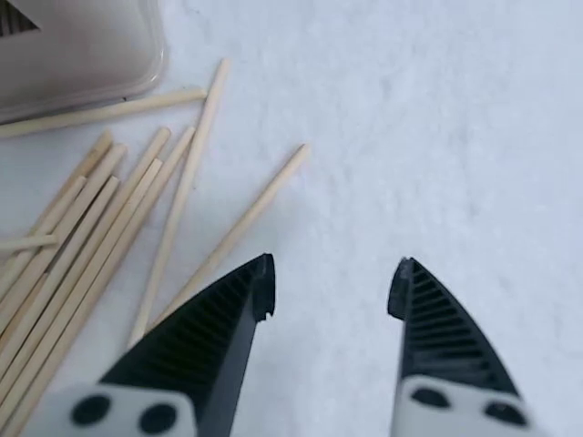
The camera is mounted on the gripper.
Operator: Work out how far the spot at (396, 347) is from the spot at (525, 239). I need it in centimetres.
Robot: 8.4
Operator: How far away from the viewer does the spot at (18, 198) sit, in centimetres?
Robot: 20.1
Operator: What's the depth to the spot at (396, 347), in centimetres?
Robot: 19.4
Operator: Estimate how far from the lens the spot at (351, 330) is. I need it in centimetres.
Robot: 19.5
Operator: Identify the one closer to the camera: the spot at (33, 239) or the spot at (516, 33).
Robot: spot at (33, 239)
